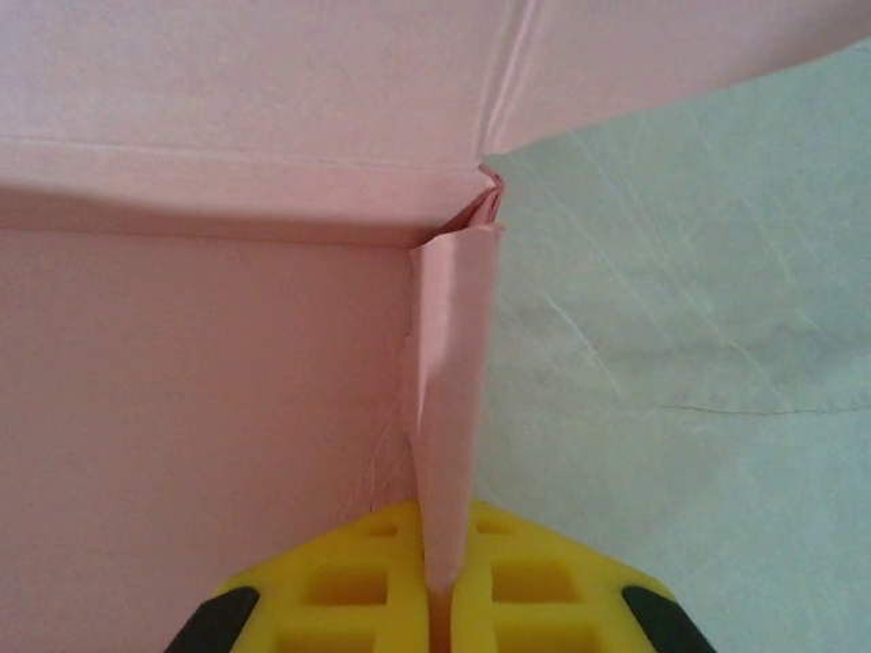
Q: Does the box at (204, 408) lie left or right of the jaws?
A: Left.
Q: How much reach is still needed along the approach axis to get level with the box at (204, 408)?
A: 1.5cm.
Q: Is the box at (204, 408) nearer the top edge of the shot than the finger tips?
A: Yes.
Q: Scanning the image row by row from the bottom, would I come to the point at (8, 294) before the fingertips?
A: No.
